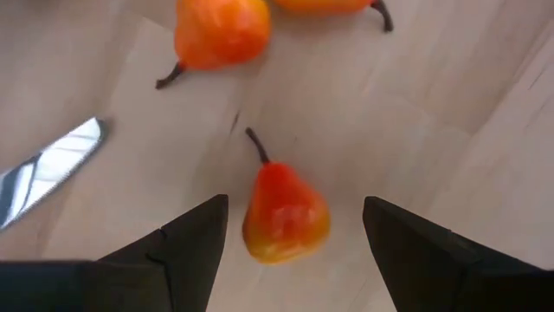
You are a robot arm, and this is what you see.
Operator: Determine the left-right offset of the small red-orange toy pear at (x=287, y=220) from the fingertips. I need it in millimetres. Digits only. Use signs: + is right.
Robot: -6
